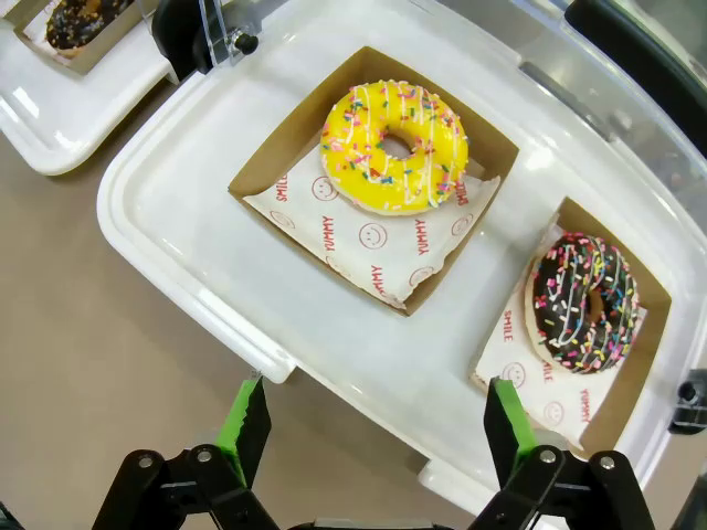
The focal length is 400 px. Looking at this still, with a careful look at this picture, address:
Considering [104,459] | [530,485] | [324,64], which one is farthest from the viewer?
[324,64]

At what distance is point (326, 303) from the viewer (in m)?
0.244

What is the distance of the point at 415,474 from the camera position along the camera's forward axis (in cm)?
24.0

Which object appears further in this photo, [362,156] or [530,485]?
[362,156]

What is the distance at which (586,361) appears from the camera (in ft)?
0.723

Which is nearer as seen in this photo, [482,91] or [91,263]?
[91,263]

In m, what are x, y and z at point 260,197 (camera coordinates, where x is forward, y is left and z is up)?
(0.242, 0.059, 0.048)

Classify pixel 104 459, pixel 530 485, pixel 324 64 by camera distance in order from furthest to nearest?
pixel 324 64, pixel 104 459, pixel 530 485

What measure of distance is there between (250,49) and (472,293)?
0.219 m

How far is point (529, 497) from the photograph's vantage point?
7.4 centimetres

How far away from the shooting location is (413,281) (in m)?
0.242

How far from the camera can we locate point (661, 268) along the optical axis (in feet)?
0.914

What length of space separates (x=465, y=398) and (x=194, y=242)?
0.654 feet

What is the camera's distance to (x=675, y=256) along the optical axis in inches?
11.14

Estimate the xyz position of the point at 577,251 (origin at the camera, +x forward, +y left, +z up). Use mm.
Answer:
(233, -145, 15)

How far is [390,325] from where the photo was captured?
24.7cm

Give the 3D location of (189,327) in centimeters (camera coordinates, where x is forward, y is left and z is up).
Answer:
(24.1, 10.6, -3.4)

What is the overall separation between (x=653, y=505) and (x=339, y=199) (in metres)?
0.392

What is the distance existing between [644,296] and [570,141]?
0.141 m

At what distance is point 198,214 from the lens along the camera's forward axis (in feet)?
0.795

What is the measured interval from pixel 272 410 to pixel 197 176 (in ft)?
0.523

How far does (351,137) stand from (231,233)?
9.6 cm

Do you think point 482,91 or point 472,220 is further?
point 482,91
